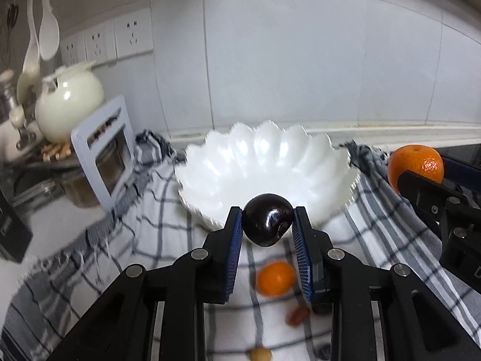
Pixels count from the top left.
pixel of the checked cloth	<154, 236>
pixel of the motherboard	motherboard not visible
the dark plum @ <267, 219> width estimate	2.6 cm
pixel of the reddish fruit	<297, 317>
